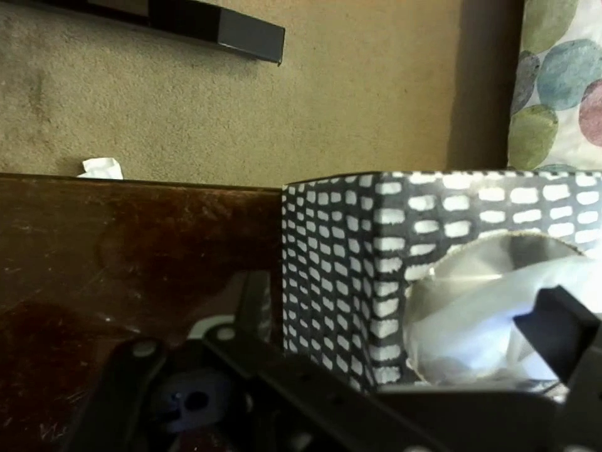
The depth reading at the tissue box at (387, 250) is 161 millimeters.
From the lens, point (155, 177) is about 1005 millimeters away.
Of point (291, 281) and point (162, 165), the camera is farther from point (162, 165).
